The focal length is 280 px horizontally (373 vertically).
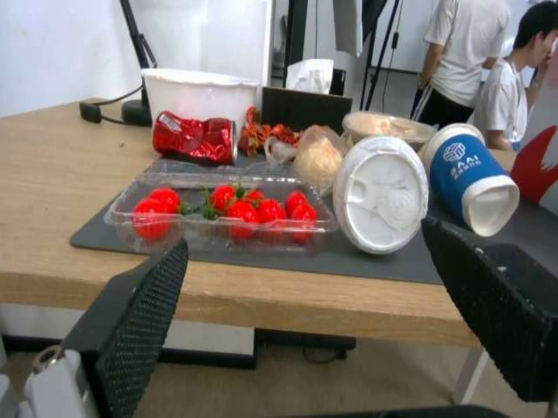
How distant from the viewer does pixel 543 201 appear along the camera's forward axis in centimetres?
44.5

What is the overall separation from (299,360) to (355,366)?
0.23 meters

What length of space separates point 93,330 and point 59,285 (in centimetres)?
18.0

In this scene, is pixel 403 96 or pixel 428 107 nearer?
pixel 428 107

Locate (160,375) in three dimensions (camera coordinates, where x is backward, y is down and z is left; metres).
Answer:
(-1.016, 0.438, 0.446)

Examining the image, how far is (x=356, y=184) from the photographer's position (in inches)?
9.99

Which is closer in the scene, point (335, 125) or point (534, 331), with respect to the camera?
point (534, 331)

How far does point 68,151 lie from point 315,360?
3.317ft

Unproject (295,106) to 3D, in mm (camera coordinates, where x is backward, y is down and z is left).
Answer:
(-689, -198, -31)

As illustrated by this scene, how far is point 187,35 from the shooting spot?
0.73 meters

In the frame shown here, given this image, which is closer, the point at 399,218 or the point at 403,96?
the point at 399,218

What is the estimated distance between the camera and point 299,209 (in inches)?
10.90

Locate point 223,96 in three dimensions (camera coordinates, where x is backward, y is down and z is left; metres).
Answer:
(-0.463, -0.147, 0.098)

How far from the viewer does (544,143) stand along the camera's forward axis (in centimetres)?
44.4

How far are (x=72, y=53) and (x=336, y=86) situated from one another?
81.97 inches

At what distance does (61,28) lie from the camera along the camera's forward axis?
72.8 centimetres

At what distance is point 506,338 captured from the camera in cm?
7.6

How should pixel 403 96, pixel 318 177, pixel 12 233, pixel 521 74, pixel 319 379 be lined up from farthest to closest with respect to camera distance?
pixel 403 96, pixel 521 74, pixel 319 379, pixel 318 177, pixel 12 233

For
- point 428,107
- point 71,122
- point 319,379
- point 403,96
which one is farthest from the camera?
point 403,96

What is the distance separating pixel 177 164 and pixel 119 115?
14.11 inches

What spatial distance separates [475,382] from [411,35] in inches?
83.18

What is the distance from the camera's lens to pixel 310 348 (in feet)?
3.93

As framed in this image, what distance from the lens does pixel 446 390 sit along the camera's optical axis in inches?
44.05
